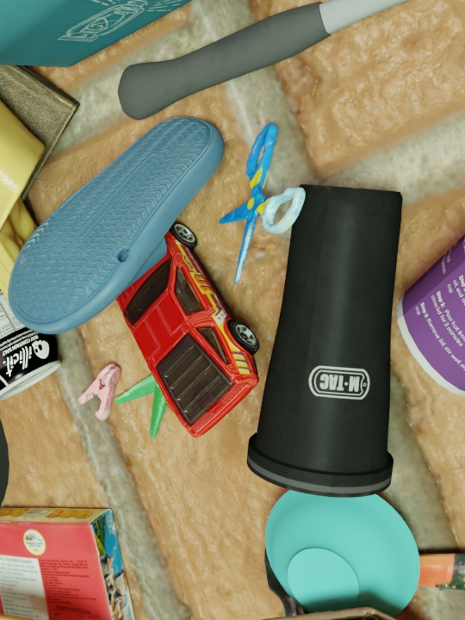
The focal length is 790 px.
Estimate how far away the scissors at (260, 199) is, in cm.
58.3
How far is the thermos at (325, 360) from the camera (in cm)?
56.7
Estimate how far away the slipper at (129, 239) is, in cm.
61.0
